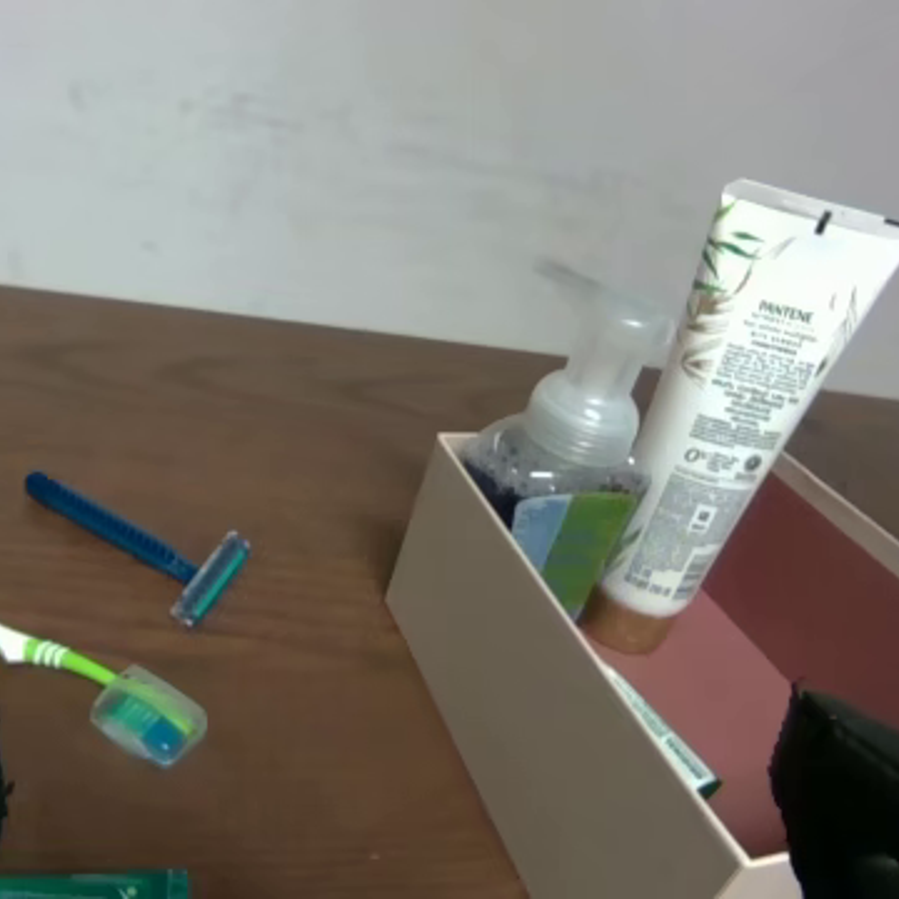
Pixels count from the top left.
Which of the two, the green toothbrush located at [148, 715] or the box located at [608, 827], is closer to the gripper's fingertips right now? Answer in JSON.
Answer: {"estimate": "box"}
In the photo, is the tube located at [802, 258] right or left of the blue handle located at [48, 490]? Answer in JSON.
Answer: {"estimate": "right"}
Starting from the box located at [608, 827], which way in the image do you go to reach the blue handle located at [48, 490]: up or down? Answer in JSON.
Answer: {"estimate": "up"}
